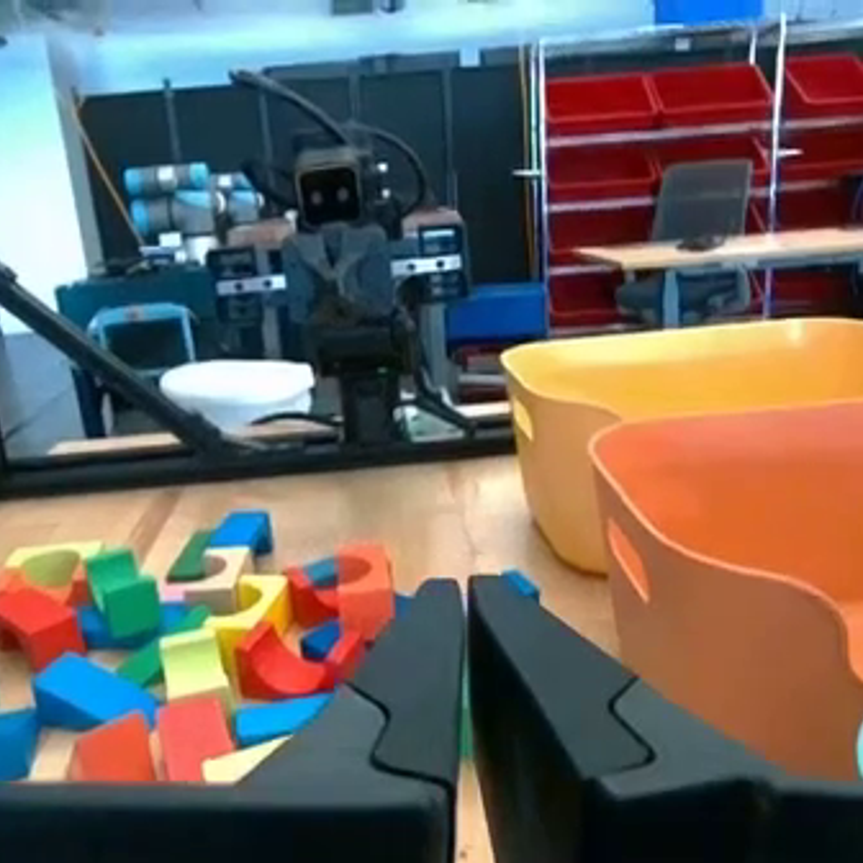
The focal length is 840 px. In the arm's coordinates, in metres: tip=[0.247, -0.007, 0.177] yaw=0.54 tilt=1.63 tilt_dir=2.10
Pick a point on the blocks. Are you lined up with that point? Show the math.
Blocks: at (157, 651)
Going straight down, the gripper lands: below the picture
Error right in the picture ≈ -0.157 m
Error up in the picture ≈ 0.316 m
Picture right, in the arm's axes = (cos(yaw), sin(yaw)) = (cos(0.54), sin(0.54)) = (0.858, 0.514)
Picture up, in the arm's axes = (-sin(yaw), cos(yaw)) = (-0.514, 0.858)
Move = error right × picture right + error up × picture up = -0.157 × (0.858, 0.514) + 0.316 × (-0.514, 0.858) = (-0.297, 0.190) m
Goal = tip + move = (0.247, -0.007) + (-0.297, 0.190) = (-0.050, 0.183) m
Distance to move = √((-0.297)² + 0.190²) = 0.353 m
Lined up (within 0.02 m)? 0.353 ≥ 0.02, so no
